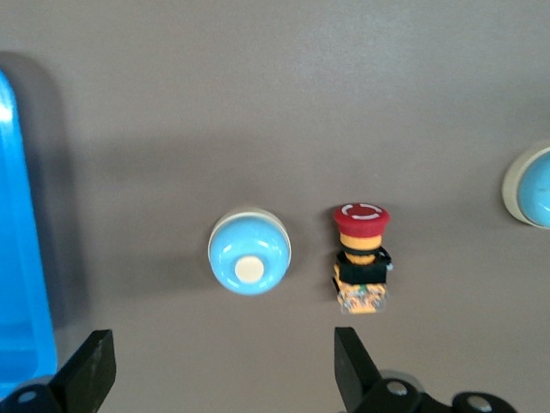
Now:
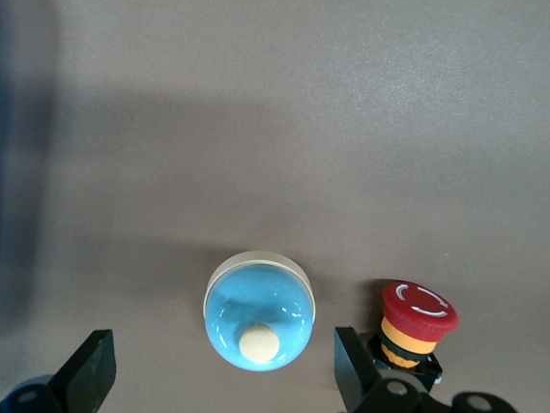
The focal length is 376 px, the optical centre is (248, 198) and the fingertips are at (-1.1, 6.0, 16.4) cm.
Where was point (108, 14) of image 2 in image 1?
[91, 73]
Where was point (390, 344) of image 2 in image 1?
[349, 250]
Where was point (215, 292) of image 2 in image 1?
[213, 243]
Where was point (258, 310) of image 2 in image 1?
[245, 247]
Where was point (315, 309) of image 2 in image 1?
[289, 240]
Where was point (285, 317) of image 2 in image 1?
[266, 248]
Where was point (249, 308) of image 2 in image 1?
[239, 247]
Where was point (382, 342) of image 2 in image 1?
[345, 252]
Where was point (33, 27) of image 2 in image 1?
[42, 96]
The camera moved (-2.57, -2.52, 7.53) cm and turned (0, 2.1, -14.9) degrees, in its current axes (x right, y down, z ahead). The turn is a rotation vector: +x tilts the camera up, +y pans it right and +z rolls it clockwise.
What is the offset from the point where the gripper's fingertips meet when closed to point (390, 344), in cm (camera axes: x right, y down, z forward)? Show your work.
Same point in image 1: (349, 250)
Lens distortion: small
Without the rotation = (349, 250) rotated by (0, -2.1, 14.9) degrees = (318, 272)
Shift in x = 318 - 390 = -72 px
Pixels from centre = 318 - 248 = 70 px
Depth = (focal length × move right - pixels from centre × move ahead) / shift = (376 × (-2.57) - 70 × 7.53) / (-72) = (-966.32 - 527.1) / (-72) = -1493.42 / (-72) = 20.7 cm
Right of the camera = (x - centre x) × depth / focal length = (390 - 248) × 20.7 / 376 = 7.8 cm
Down from the camera = (y - centre y) × depth / focal length = (344 - 198) × 20.7 / 376 = 8.0 cm
From the fingertips = (right, down, depth) - fingertips = (7.8, 8.0, 20.7) - (-1.1, 6.0, 16.4) = (8.9, 2.0, 4.3) cm
Between the fingers? no
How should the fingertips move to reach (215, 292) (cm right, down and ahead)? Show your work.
Same point in image 1: (213, 243)
Lens distortion: small
Without the rotation = (213, 243) rotated by (0, -2.1, 14.9) degrees = (189, 231)
Shift in y = 231 - 292 = -61 px
Pixels from centre = 231 - 198 = 33 px
Depth = (focal length × move down - pixels from centre × move ahead) / shift = (376 × (-2.52) - 33 × 7.53) / (-61) = (-947.52 - 248.49) / (-61) = -1196.01 / (-61) = 19.6 cm
Right of the camera = (x - centre x) × depth / focal length = (215 - 248) × 19.6 / 376 = -1.7 cm
Down from the camera = (y - centre y) × depth / focal length = (292 - 198) × 19.6 / 376 = 4.9 cm
From the fingertips = (right, down, depth) - fingertips = (-1.7, 4.9, 19.6) - (-1.1, 6.0, 16.4) = (-0.6, -1.1, 3.2) cm
Between the fingers? no
